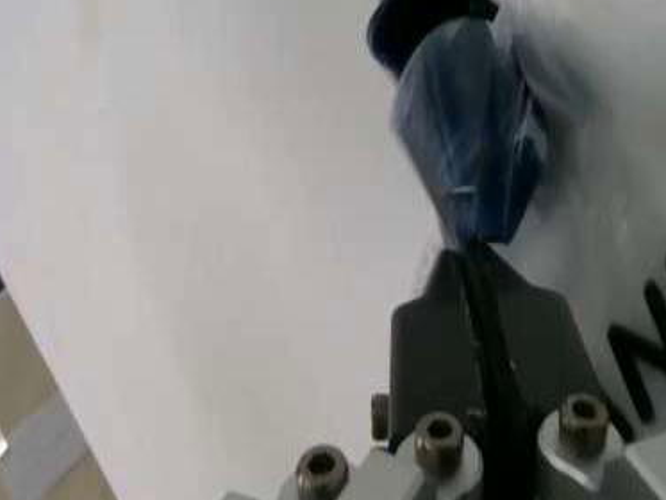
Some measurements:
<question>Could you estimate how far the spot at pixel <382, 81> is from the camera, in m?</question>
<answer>Maybe 0.253 meters.</answer>
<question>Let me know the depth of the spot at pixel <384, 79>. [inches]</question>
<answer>Close to 9.9 inches.</answer>
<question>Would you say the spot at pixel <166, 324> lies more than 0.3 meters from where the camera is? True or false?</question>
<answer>True</answer>
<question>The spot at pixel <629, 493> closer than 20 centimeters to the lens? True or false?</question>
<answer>True</answer>
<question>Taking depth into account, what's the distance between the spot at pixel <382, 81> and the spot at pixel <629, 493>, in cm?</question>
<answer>19.8 centimeters</answer>
